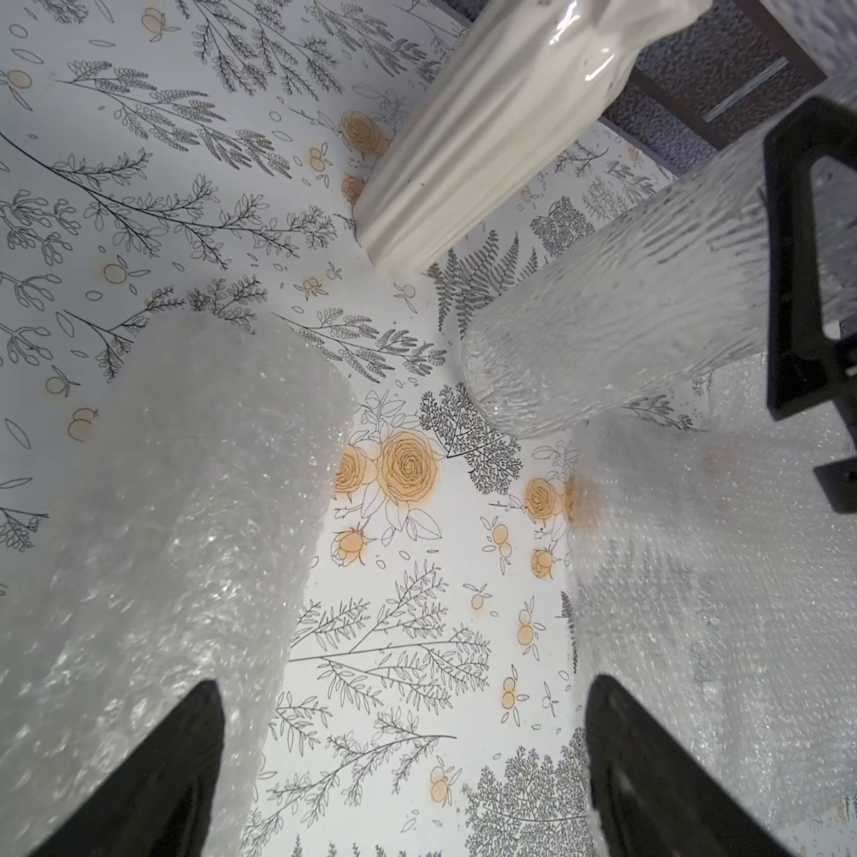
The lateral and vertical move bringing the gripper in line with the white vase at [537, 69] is 4.9 cm to the right and 11.6 cm up.
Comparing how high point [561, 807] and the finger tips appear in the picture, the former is lower.
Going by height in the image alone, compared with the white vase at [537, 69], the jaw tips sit lower.
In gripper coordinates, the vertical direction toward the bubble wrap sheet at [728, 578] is down.
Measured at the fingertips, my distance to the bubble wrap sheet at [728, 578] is 42.5 cm.
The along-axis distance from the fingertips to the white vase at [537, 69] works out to 14.1 cm.
